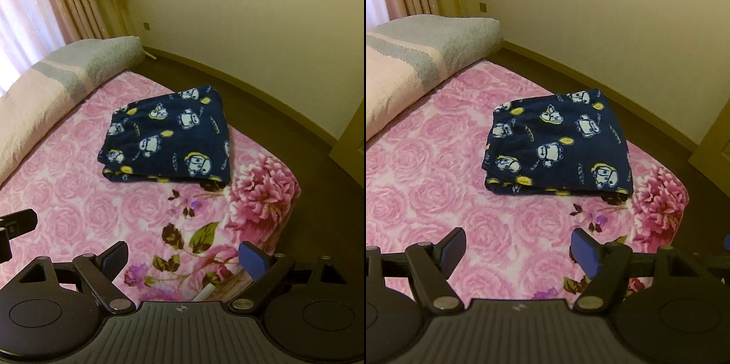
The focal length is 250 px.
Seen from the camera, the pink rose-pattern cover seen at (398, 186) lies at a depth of 0.52 m.
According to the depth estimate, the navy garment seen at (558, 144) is 0.52 m from the camera.
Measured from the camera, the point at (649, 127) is 1.45 m away.
